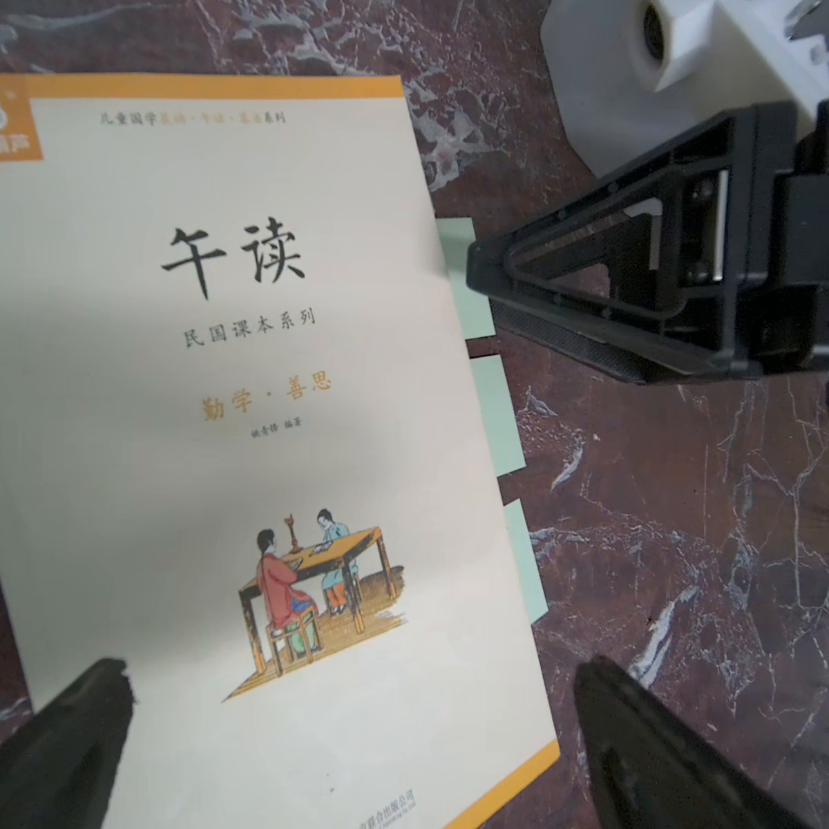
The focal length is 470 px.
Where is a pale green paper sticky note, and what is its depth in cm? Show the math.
Location: (456, 229)
Opposite edges: (453, 218), (479, 336)
Size in the image = √((479 - 453)² + (336 - 218)²) = 121 px
True size ≈ 5.4 cm
Depth = focal length × true size / size in the image = 470 × 5.4 / 121 = 21.0 cm
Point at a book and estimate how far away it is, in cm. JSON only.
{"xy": [180, 246], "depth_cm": 15.6}
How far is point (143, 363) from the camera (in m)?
0.145
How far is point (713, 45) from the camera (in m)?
0.160
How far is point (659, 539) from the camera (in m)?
0.270
